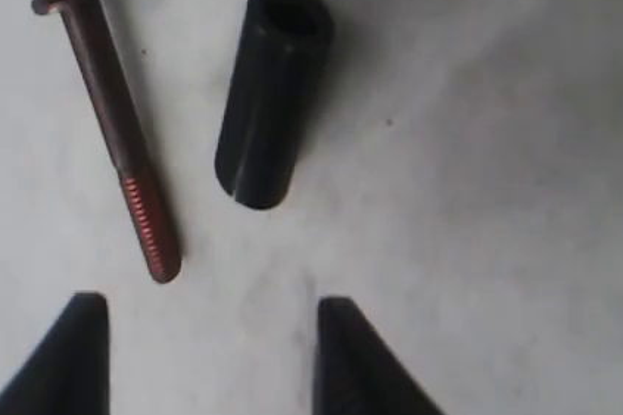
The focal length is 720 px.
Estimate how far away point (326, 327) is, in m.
0.110
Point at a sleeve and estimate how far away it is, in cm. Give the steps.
Pixel: (273, 94)
Opposite edges: (231, 87), (310, 104)
Size in the image = sqrt((310 - 231)^2 + (104 - 87)^2) = 81 px
True size: about 1.4 cm
Depth = focal length * true size / size in the image = 720 * 1.4 / 81 = 12.4 cm
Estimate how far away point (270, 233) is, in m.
0.161
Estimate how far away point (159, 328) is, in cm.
19.8
